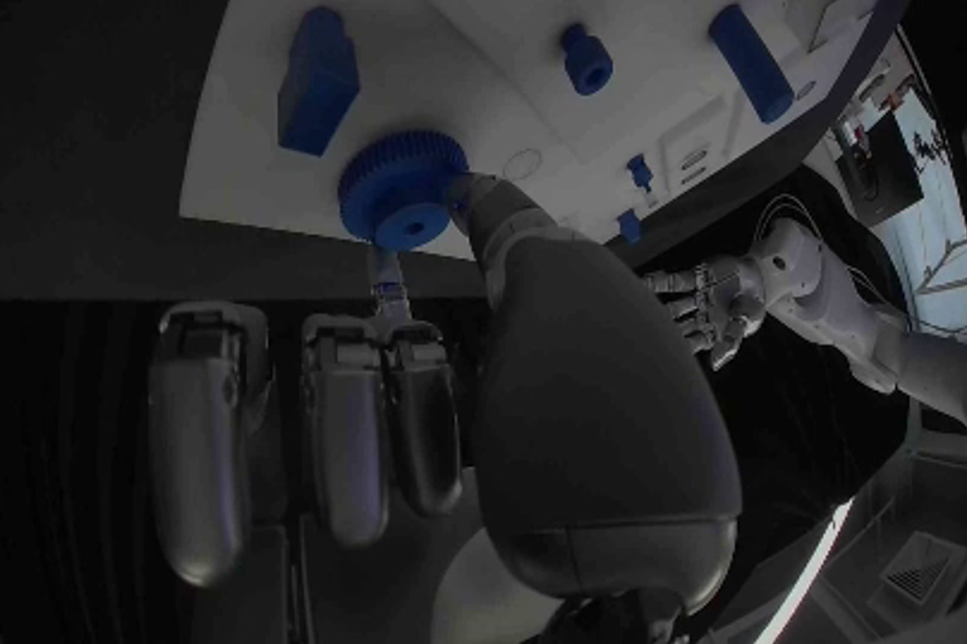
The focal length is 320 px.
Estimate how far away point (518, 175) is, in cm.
17.4
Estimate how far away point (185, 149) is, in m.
0.086
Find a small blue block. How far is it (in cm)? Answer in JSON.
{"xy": [321, 80], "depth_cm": 6.0}
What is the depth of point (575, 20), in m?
0.079
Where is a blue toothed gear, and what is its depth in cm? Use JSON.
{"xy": [393, 190], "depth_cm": 12.7}
